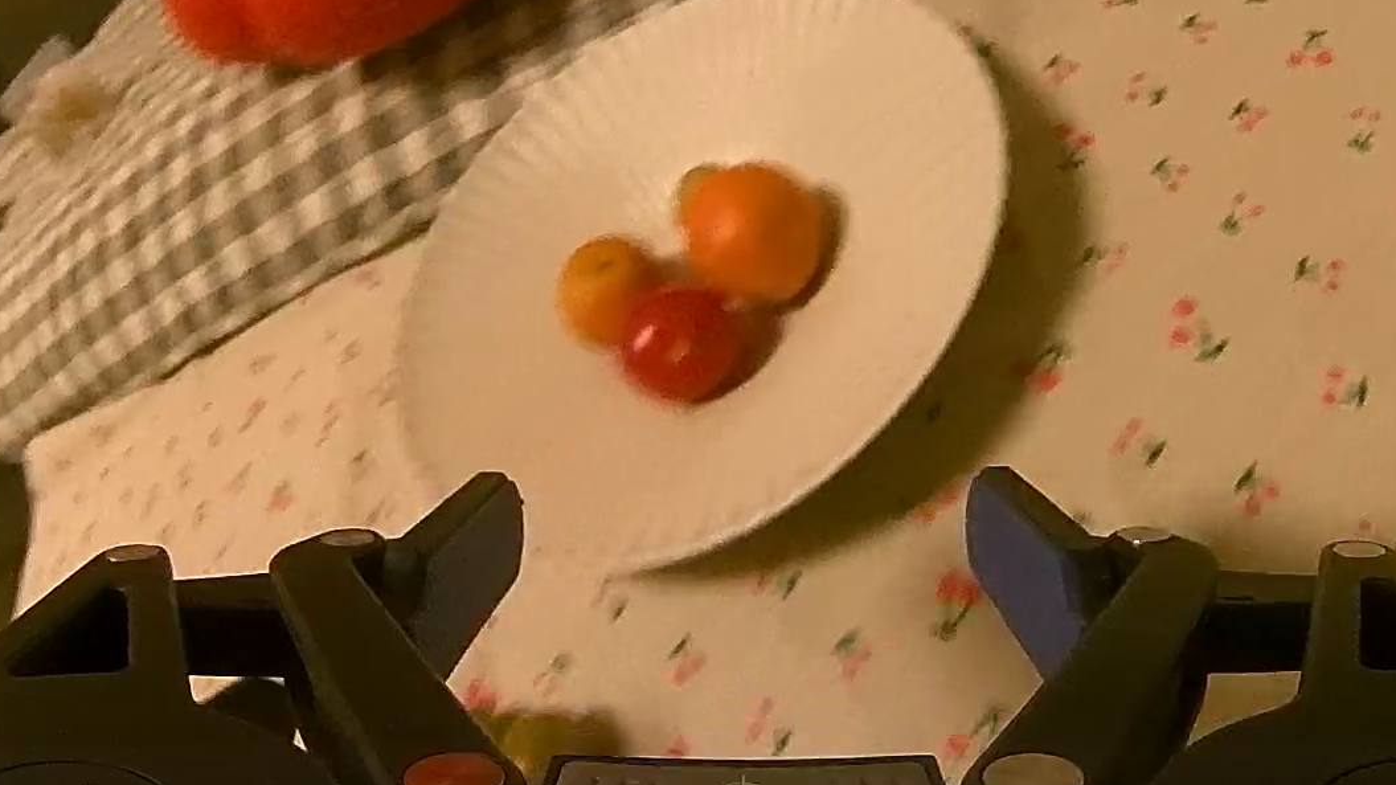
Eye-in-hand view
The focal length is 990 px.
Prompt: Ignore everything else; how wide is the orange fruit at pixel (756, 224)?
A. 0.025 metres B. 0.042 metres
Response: B

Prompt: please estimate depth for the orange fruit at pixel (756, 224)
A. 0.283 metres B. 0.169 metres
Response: A

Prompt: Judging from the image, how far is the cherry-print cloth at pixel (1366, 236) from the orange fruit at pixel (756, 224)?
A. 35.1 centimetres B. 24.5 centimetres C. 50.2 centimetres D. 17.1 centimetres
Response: D

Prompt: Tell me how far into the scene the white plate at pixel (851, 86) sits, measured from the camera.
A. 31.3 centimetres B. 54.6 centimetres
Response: A

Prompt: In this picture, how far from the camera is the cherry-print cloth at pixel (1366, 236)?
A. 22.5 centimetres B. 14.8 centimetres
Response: A

